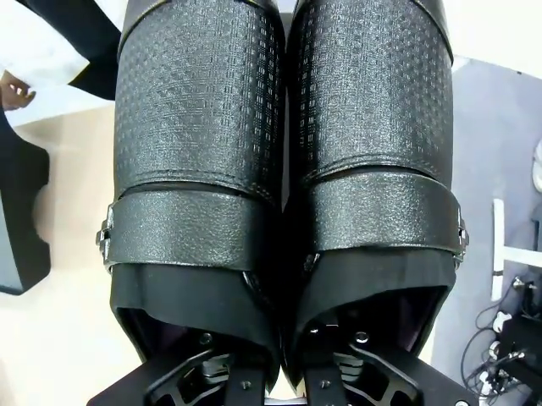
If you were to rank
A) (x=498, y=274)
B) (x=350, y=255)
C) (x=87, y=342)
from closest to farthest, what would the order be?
(x=350, y=255)
(x=87, y=342)
(x=498, y=274)

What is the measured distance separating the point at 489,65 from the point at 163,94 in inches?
69.86

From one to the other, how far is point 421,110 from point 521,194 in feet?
5.411

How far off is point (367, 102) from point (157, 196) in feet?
0.237

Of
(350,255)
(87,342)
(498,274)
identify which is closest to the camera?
(350,255)

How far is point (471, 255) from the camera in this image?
120.0cm

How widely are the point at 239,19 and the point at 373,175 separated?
70 millimetres

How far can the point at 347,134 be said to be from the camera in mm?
93

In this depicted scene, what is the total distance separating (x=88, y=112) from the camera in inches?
13.13

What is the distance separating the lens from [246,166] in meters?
0.096

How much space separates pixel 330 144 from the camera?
9.5 centimetres

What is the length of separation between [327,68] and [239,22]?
35mm

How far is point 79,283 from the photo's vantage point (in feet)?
1.074

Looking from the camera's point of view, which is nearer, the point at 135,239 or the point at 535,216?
the point at 135,239

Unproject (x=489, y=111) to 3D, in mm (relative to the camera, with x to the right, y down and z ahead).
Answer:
(1086, -491, 1197)

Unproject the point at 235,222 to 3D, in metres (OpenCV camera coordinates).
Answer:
(-0.011, 0.004, 0.091)

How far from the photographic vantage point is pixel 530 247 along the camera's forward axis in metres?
1.189

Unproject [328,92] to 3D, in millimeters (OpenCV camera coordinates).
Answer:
(19, -39, 96)

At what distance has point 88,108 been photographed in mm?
334

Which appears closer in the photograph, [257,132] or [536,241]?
[257,132]

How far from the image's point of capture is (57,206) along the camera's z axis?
32.9cm

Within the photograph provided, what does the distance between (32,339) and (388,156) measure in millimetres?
506
